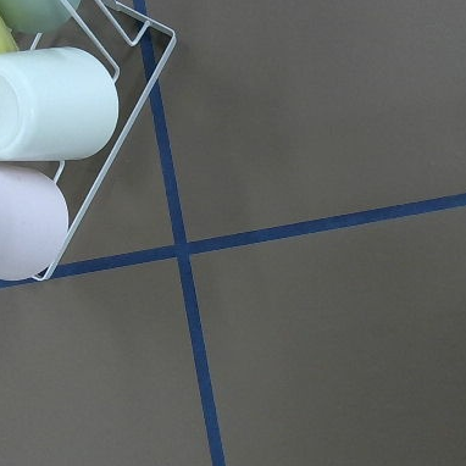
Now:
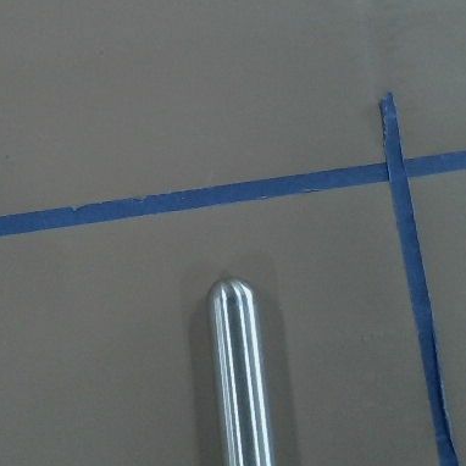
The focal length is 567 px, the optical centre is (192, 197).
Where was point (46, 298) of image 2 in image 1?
[462, 249]
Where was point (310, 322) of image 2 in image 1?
out of view
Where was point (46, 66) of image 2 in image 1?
[447, 104]
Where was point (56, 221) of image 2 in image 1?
[463, 201]
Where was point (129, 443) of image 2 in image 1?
out of view
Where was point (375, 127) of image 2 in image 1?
out of view
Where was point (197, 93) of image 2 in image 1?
out of view
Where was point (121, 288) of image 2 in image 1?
out of view
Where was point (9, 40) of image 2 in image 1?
[421, 90]
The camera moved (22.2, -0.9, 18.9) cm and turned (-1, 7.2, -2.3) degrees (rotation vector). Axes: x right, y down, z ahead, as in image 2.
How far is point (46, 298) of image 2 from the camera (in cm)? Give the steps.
In image 1: (462, 249)
Lens distortion: small
Without the rotation = (462, 249) rotated by (1, -7.2, 2.3) degrees = (377, 246)
Parallax in x = 377 - 46 = 331 px
Pixels from centre = 377 - 192 = 185 px
Depth = (focal length * move right - pixels from centre * move ahead) / parallax = (567 * 22.2 - 185 * 18.9) / 331 = (12587.4 - 3496.5) / 331 = 9090.9 / 331 = 27.5 cm
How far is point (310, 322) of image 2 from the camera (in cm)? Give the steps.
In image 1: out of view, so can't triangulate
Depth ~ 28.5 cm
